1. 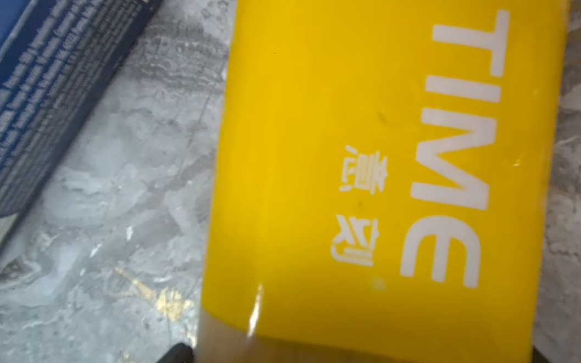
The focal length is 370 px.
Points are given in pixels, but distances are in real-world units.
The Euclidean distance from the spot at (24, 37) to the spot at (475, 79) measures 10.0 centimetres.
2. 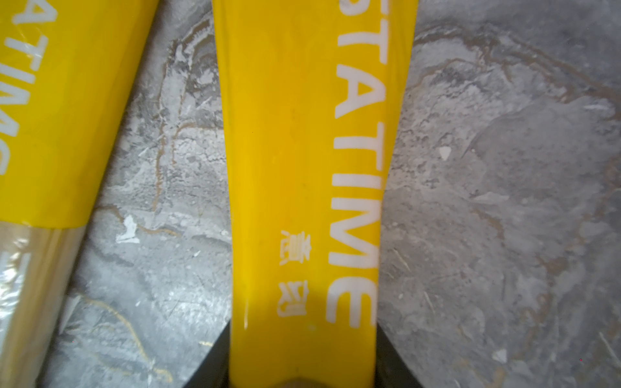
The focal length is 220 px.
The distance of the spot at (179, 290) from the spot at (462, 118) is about 15.4 centimetres.
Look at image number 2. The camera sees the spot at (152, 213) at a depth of 10.8 centimetres.
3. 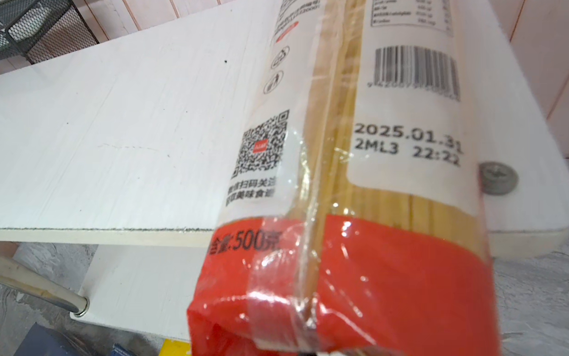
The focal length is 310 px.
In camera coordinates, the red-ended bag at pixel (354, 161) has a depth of 9.1 centimetres.
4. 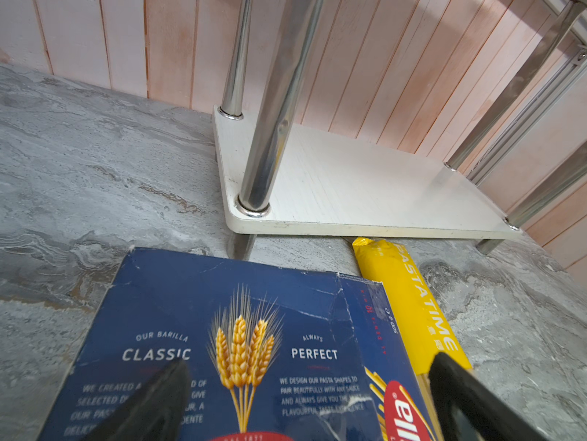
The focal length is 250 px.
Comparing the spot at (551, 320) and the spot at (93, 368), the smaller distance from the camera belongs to the spot at (93, 368).
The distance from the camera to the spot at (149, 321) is 12.4 centimetres.
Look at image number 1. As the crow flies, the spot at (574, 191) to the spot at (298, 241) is 7.6 centimetres.
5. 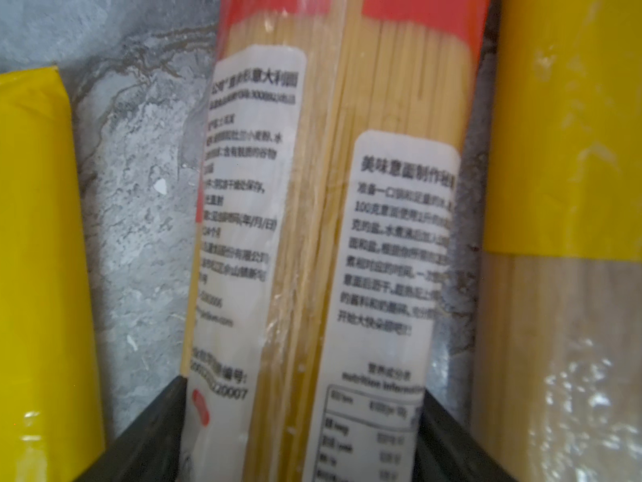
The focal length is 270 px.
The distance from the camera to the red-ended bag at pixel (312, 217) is 6.8 centimetres.
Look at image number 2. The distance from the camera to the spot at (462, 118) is 10.0 centimetres.
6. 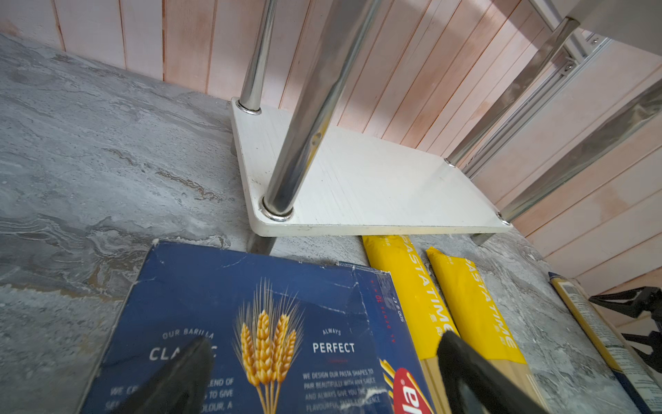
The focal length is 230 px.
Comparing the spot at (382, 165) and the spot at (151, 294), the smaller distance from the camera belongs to the spot at (151, 294).
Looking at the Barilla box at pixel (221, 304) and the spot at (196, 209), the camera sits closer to the Barilla box at pixel (221, 304).
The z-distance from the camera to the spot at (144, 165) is 24.6 centimetres.
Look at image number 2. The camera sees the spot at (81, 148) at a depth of 9.5 centimetres.
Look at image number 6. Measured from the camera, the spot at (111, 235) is 18.9 centimetres away.
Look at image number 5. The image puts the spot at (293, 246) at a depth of 6.7 centimetres.
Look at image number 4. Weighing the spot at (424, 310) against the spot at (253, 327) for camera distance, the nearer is the spot at (253, 327).
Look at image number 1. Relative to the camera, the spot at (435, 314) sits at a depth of 6.8 centimetres.
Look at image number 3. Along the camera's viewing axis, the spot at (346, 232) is 7.9 centimetres out.
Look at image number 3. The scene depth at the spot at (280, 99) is 11.7 centimetres.
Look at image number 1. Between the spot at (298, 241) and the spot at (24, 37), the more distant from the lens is the spot at (24, 37).
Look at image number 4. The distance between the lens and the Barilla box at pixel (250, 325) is 13.7 centimetres.
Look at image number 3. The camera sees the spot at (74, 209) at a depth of 15.5 centimetres.
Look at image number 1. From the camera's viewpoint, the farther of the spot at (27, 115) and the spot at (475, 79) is the spot at (27, 115).
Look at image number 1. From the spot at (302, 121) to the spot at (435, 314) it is 4.3 centimetres.
